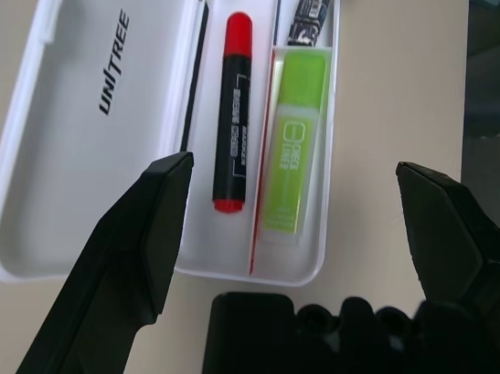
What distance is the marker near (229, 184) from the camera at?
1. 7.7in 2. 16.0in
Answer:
1
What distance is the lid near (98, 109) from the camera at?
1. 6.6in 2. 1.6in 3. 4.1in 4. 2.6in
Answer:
1
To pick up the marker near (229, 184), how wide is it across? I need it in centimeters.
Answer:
1.6cm
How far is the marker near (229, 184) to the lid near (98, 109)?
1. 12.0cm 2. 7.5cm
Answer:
2
